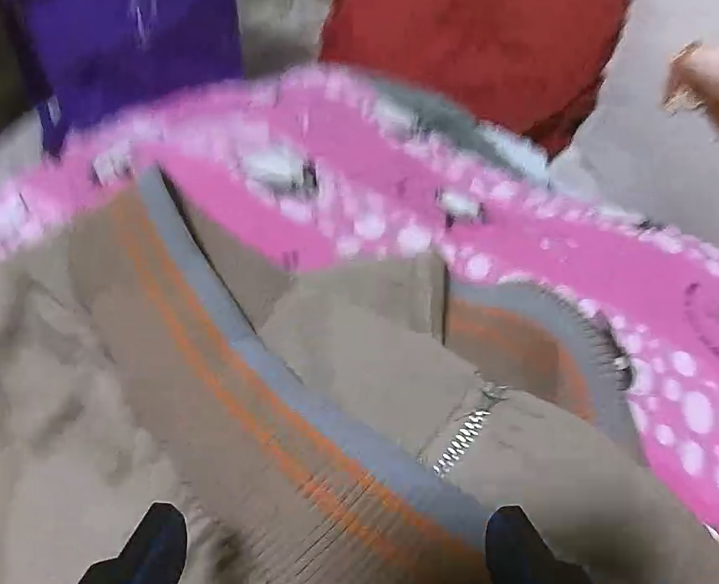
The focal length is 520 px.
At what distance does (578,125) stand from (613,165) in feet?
0.272

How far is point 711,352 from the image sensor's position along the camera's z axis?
0.207 metres

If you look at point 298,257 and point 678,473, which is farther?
point 298,257

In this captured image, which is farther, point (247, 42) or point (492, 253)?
point (247, 42)

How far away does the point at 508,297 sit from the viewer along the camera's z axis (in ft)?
0.645

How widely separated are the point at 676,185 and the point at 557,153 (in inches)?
6.17

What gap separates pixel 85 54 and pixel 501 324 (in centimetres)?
51.9

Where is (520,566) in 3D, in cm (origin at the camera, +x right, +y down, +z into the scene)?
(3.0, 4.9, 8.1)

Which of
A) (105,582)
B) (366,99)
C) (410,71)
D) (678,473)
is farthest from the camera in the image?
(410,71)

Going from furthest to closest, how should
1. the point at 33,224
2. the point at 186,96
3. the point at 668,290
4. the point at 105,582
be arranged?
the point at 186,96 > the point at 33,224 > the point at 668,290 > the point at 105,582

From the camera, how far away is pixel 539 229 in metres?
0.283

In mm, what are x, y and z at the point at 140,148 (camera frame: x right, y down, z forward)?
(-130, -92, 287)

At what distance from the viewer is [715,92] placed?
1.204 feet

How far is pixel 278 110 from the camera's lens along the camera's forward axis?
35.0cm

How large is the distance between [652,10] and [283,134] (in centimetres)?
43.3

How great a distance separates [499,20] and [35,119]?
2.057ft

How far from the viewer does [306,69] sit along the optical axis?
0.411m

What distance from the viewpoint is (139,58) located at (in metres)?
0.491

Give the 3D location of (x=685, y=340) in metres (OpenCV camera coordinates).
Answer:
(0.158, 0.017, 0.213)

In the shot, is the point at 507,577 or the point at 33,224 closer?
the point at 507,577

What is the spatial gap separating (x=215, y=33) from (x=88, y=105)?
0.159m

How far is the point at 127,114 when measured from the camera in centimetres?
48.2

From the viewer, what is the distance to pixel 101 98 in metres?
0.491
